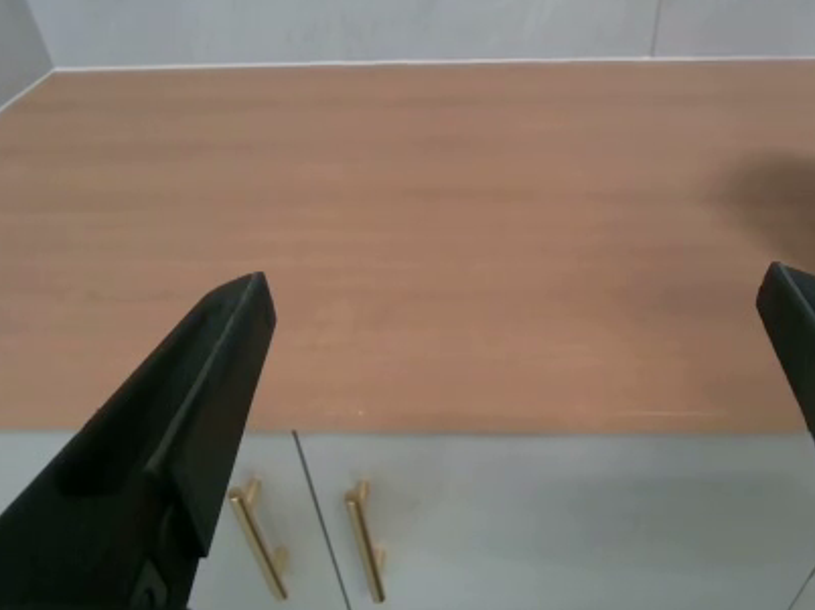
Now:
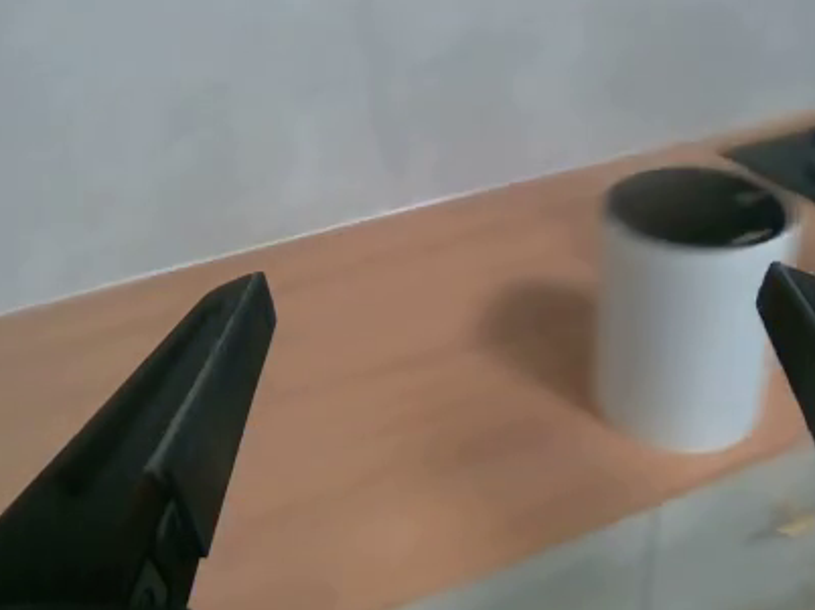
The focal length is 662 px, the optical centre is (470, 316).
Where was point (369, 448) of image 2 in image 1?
[559, 264]
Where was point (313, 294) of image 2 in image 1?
[536, 114]
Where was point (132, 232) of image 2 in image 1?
[371, 8]
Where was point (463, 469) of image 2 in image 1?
[664, 314]
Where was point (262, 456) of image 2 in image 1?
[440, 241]
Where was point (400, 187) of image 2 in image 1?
[663, 31]
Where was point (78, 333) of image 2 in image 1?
[294, 96]
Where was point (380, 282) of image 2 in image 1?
[613, 118]
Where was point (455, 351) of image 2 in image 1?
[685, 199]
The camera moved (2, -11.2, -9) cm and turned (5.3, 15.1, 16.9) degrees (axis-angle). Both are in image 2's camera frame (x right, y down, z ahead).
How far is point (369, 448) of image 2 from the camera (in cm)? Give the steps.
In image 1: (559, 264)
Lens distortion: small
Corrected for the turn = (559, 264) rotated by (-5.3, -15.1, -16.9) degrees = (376, 327)
Disparity in y = 327 - 448 = -121 px
Pixels from centre = 327 - 316 = 11 px
Depth = (focal length * move down - pixels from centre * move ahead) / disparity = (662 * (-11.2) - 11 * (-9)) / (-121) = (-7414.4 - (-99)) / (-121) = -7315.4 / (-121) = 60.5 cm
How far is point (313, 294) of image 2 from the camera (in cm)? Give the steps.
In image 1: (536, 114)
Lens distortion: small
Corrected for the turn = (536, 114) rotated by (-5.3, -15.1, -16.9) degrees = (310, 191)
Disparity in y = 191 - 294 = -103 px
Pixels from centre = 191 - 316 = -125 px
Depth = (focal length * move down - pixels from centre * move ahead) / disparity = (662 * (-11.2) - (-125) * (-9)) / (-103) = (-7414.4 - 1125) / (-103) = -8539.4 / (-103) = 82.9 cm
